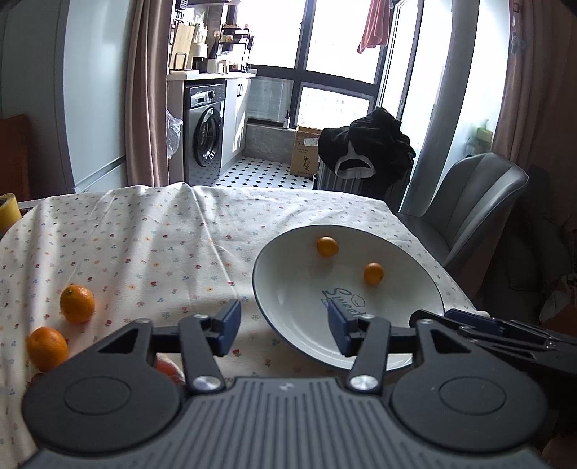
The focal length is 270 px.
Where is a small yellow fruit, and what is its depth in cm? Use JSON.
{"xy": [373, 272], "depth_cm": 30.4}
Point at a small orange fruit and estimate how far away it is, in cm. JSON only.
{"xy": [76, 300], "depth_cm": 19.3}
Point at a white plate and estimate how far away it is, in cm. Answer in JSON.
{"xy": [293, 280], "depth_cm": 29.3}
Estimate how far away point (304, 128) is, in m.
2.389
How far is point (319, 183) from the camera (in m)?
1.300
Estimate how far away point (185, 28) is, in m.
1.117
